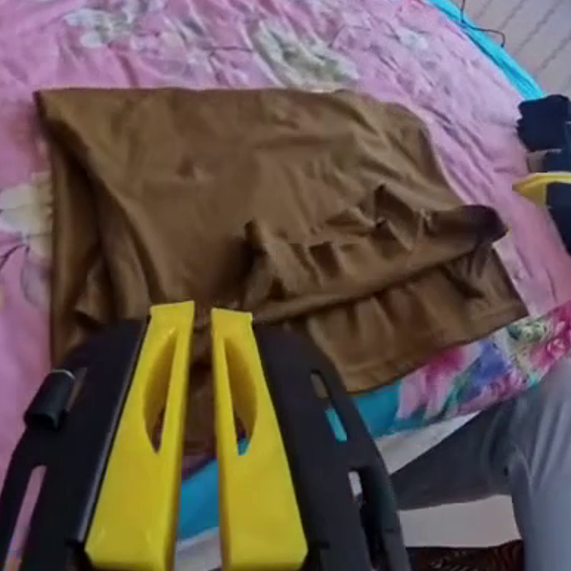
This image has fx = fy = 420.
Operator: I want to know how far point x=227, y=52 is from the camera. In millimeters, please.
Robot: Its depth is about 503mm.
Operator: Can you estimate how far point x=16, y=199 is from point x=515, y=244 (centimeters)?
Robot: They're about 60.4cm apart.
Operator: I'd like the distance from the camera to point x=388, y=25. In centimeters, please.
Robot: It's roughly 79.7cm from the lens.
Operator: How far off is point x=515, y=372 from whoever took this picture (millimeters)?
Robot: It's 489mm away.
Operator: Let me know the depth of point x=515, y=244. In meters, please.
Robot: 0.555m, roughly.
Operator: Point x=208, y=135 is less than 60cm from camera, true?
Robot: Yes
